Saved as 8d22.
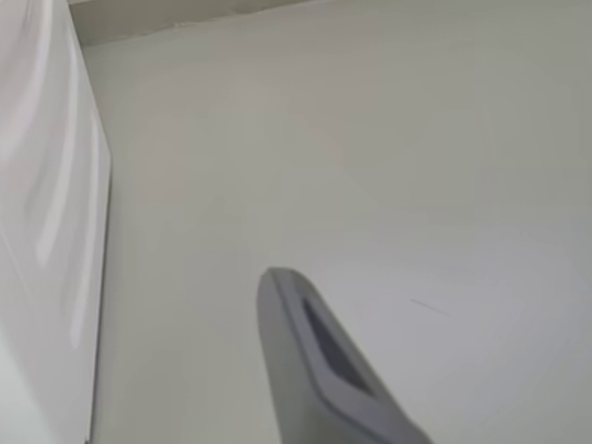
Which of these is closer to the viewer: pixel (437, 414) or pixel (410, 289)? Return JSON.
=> {"result": "pixel (437, 414)"}
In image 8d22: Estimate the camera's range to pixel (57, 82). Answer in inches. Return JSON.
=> {"result_in": 22.3}
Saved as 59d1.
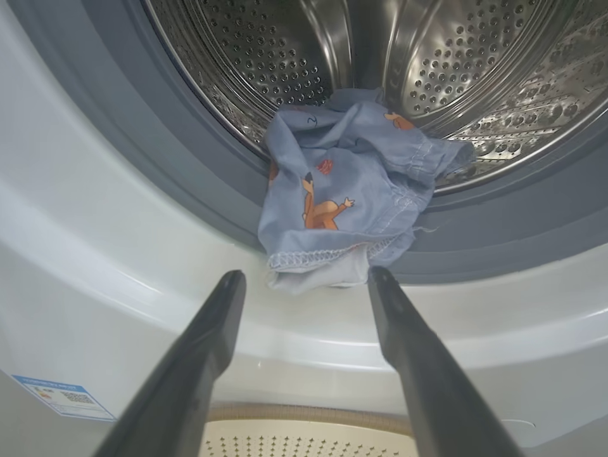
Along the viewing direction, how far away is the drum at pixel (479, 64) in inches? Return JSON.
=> {"result_in": 15.4}
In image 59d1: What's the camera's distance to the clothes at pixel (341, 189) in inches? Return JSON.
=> {"result_in": 6.8}
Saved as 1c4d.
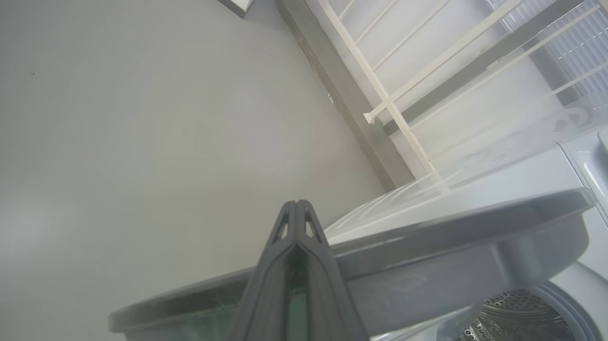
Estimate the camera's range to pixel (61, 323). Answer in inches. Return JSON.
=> {"result_in": 14.9}
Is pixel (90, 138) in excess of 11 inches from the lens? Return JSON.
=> {"result": true}
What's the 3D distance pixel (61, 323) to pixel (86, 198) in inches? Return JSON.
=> {"result_in": 9.2}
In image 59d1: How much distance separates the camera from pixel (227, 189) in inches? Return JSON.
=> {"result_in": 6.0}
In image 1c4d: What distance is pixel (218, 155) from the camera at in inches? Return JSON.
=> {"result_in": 28.0}
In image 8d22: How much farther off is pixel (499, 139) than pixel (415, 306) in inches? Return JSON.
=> {"result_in": 5.6}
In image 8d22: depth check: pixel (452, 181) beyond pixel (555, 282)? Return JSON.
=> {"result": true}
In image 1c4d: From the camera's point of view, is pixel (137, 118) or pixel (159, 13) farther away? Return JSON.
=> {"result": "pixel (159, 13)"}
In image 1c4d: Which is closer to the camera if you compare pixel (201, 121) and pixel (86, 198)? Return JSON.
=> {"result": "pixel (86, 198)"}
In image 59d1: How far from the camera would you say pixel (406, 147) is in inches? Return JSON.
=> {"result_in": 7.4}
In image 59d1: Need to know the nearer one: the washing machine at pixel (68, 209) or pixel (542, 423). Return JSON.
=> {"result": "washing machine at pixel (68, 209)"}
